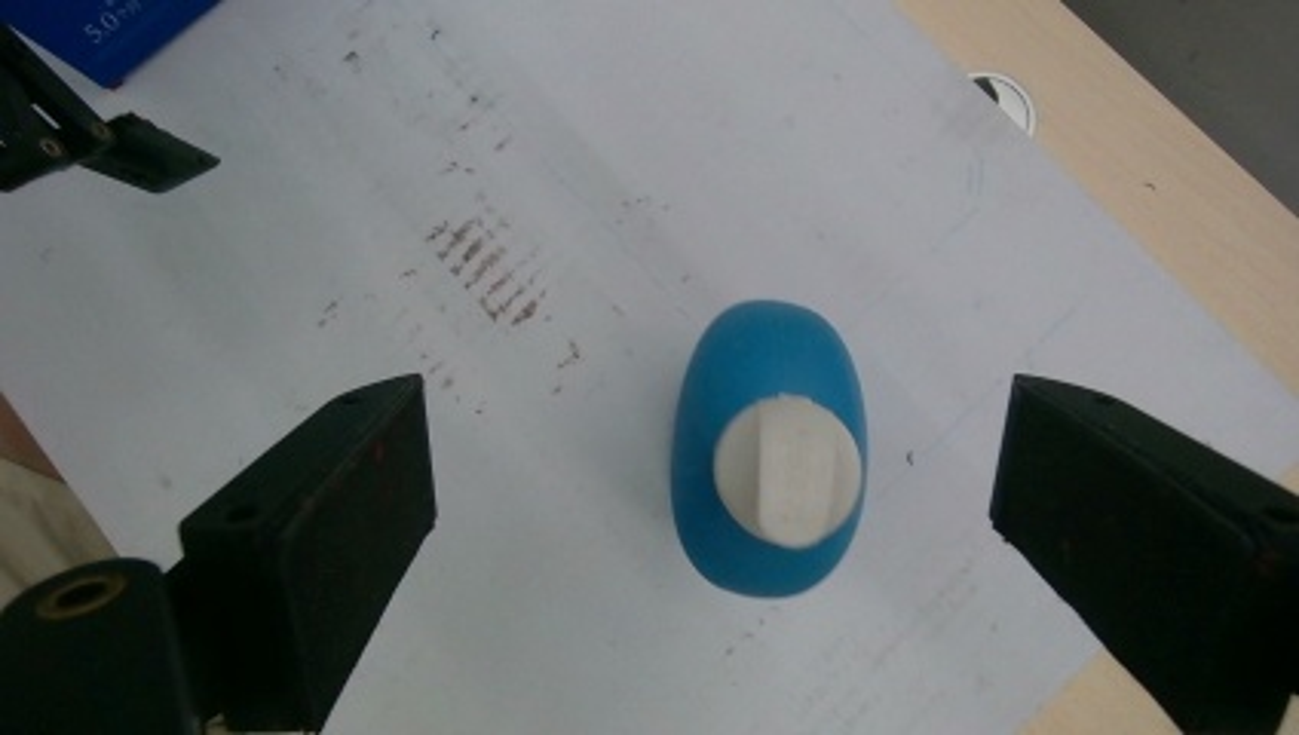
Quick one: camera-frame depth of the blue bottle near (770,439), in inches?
5.8 inches
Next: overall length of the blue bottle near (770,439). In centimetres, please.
8.2 centimetres
